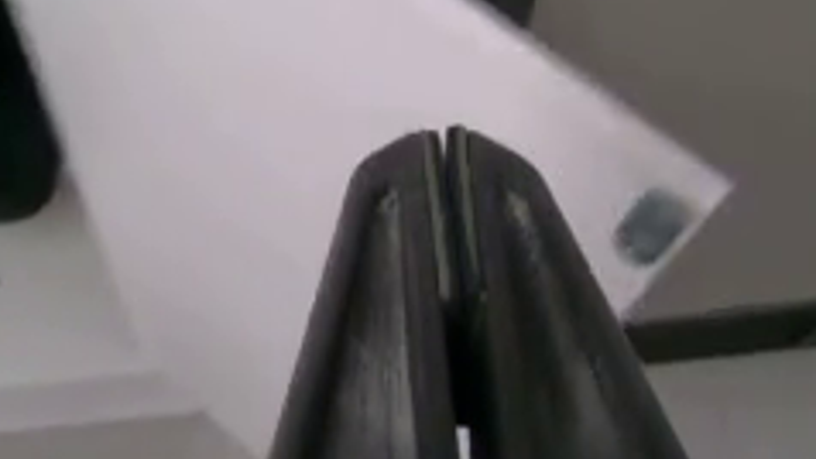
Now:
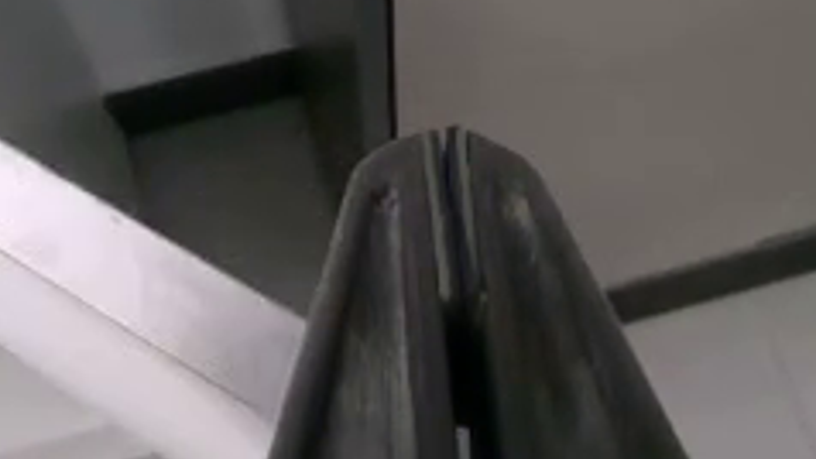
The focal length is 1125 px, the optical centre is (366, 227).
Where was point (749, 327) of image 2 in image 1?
[699, 392]
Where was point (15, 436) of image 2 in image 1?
[66, 369]
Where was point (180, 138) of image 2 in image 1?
hidden
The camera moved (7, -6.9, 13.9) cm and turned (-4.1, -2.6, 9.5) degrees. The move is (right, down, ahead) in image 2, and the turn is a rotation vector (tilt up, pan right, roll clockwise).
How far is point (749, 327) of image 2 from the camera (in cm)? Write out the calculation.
Same point in image 1: (699, 392)
Lens distortion: small
With the camera's turn undone = (699, 392) rotated by (4.1, 2.6, -9.5) degrees = (769, 251)
Parallax in y = 251 - 327 = -76 px
Pixels from centre = 251 - 227 = 24 px
Depth = (focal length · move down - pixels from centre · move ahead) / parallax = (1125 · (-6.9) - 24 · 13.9) / (-76) = (-7762.5 - 333.6) / (-76) = -8096.1 / (-76) = 106.5 cm
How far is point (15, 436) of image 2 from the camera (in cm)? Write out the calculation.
Same point in image 1: (66, 369)
Lens distortion: small
With the camera's turn undone = (66, 369) rotated by (4.1, 2.6, -9.5) degrees = (142, 330)
Parallax in x = 142 - 15 = 127 px
Pixels from centre = 142 - 366 = -224 px
Depth = (focal length · move right - pixels from centre · move ahead) / parallax = (1125 · 7 - (-224) · 13.9) / 127 = (7875 - (-3113.6)) / 127 = 10988.6 / 127 = 86.5 cm
